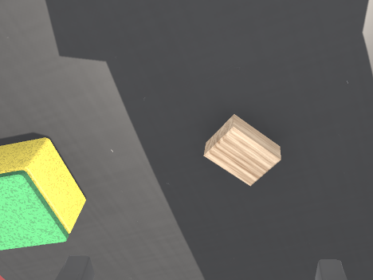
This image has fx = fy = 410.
Query: The block seen at column 242, row 151 and the sponge seen at column 21, row 197, which one is more close to the robot fingers?
Result: The block is closer.
